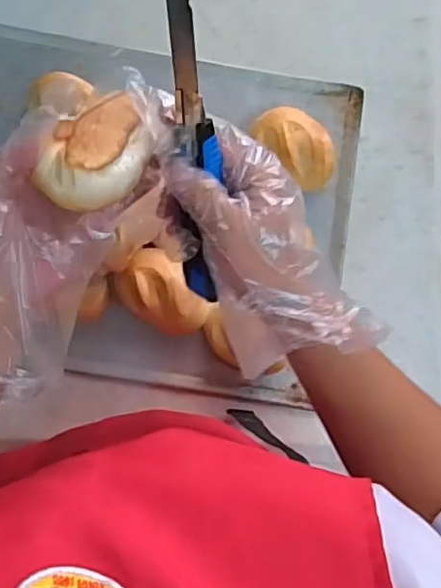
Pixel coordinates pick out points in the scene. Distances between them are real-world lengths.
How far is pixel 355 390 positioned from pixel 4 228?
23.1 centimetres

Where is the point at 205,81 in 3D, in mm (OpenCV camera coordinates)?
(-14, -209, 567)

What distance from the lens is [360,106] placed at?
0.604 meters

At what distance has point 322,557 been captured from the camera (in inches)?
9.21

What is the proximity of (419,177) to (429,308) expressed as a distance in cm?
13.1

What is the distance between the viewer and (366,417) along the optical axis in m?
0.370

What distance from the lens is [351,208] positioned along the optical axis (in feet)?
1.976

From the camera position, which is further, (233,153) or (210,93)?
(210,93)

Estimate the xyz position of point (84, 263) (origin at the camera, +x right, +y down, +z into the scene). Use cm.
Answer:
(-8.7, -2.0, 37.1)

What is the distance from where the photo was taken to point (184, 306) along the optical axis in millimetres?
526

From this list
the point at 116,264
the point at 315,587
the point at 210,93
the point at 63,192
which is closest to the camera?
the point at 315,587

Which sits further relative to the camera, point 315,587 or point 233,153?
point 233,153

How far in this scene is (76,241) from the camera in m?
0.361

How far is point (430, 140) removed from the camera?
0.611 metres

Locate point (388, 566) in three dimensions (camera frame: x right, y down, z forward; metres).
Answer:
(0.060, 0.097, 0.227)

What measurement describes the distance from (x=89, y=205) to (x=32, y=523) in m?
0.172

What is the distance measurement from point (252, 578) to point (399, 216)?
17.69 inches

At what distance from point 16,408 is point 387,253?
1.260 feet

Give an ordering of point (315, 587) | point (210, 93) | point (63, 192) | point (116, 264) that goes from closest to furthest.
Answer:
point (315, 587) → point (63, 192) → point (116, 264) → point (210, 93)

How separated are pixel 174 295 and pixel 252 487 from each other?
0.905 feet

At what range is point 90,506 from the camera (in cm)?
24.0

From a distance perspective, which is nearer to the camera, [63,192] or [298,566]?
[298,566]

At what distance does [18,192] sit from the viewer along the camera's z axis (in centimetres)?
34.5
